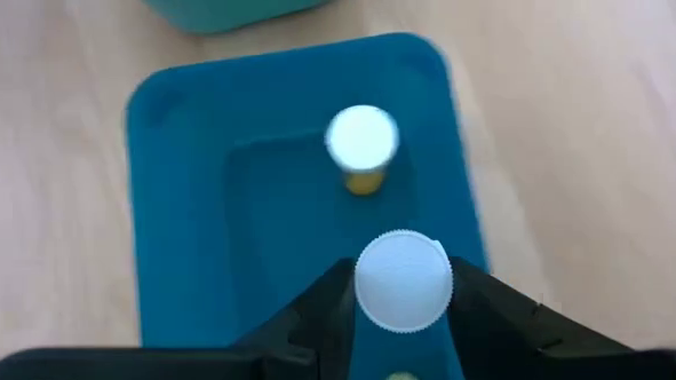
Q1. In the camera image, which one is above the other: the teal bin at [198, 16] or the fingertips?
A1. The teal bin at [198, 16]

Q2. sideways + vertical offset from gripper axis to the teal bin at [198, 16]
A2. Left: 9.7 centimeters, up: 8.2 centimeters

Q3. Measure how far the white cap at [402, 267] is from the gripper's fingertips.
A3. About 1.3 centimeters

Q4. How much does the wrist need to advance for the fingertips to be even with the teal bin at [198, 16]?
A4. About 11.9 centimeters

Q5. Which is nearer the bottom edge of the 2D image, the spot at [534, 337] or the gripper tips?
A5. The spot at [534, 337]

